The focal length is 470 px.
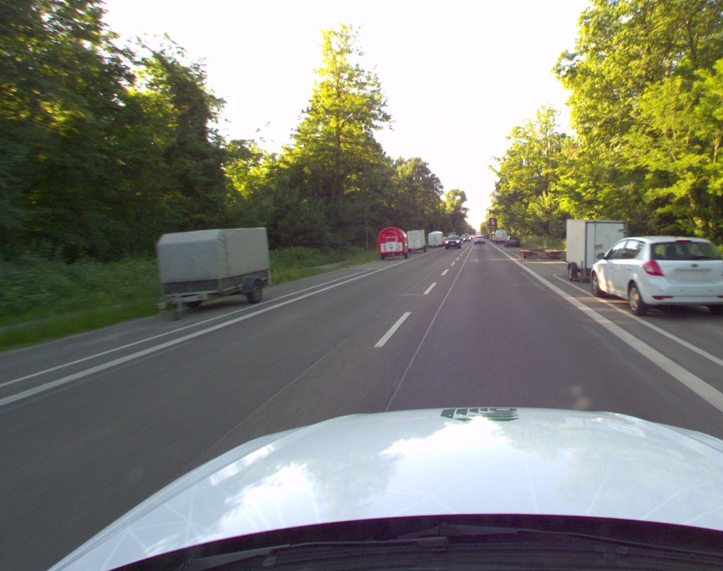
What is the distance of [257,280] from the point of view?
1366 cm

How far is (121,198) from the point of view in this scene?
28.5 meters

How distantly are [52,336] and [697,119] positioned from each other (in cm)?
2662

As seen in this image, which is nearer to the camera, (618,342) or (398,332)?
(618,342)

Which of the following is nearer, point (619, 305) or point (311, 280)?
point (619, 305)

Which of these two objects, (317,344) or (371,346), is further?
(317,344)

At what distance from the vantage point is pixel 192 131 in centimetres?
2732

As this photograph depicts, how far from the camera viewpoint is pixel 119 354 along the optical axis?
27.3 feet

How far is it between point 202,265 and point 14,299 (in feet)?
19.5

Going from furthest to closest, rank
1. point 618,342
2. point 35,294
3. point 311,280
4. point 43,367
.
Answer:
point 311,280
point 35,294
point 43,367
point 618,342

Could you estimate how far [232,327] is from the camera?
9696 mm

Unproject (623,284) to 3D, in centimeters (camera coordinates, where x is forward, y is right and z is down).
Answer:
(849, 523, 4)

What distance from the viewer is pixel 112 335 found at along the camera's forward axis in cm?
1044

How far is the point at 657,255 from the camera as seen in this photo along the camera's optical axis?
7353 millimetres

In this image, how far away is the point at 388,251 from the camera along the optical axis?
118 feet

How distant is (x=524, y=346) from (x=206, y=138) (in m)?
26.6

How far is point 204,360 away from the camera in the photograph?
23.2ft

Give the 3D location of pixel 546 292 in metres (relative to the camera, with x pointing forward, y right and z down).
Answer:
(11.67, 4.91, 0.22)

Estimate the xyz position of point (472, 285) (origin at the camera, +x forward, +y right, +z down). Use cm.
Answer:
(1381, 341, 4)

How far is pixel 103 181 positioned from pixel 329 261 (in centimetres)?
1629

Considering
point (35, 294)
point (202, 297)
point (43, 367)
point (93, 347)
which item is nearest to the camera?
point (43, 367)

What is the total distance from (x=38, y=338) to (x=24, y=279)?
6438mm

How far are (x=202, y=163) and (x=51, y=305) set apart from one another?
11.8 meters
